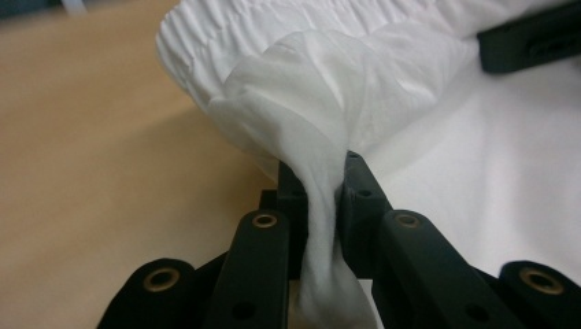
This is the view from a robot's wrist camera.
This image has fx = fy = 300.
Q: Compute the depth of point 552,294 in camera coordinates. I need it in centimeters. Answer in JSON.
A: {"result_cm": 5.4}
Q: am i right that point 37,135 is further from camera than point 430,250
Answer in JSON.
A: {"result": true}
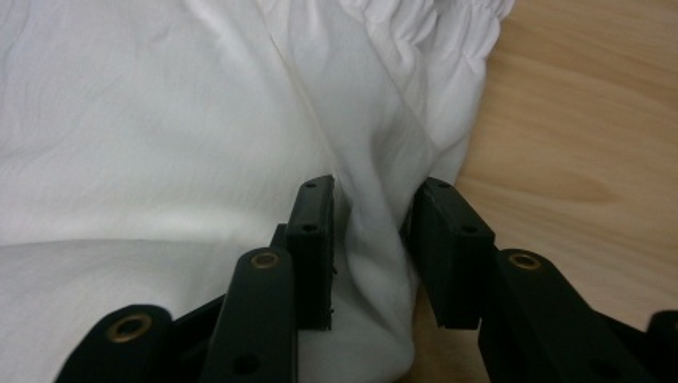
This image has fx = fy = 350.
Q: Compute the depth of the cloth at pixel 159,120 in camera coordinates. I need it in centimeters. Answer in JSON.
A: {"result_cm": 12.3}
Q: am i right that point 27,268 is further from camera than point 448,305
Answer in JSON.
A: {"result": true}
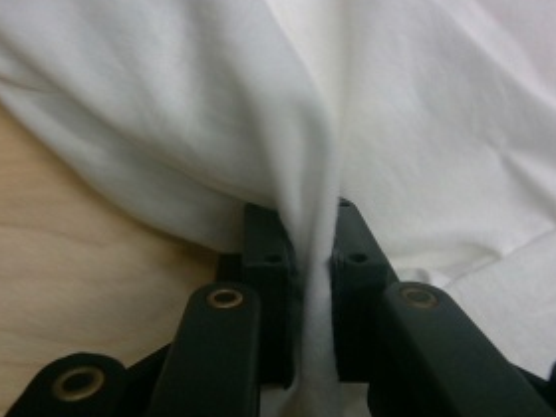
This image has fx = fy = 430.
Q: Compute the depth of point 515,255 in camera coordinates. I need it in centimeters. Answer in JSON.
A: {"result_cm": 12.0}
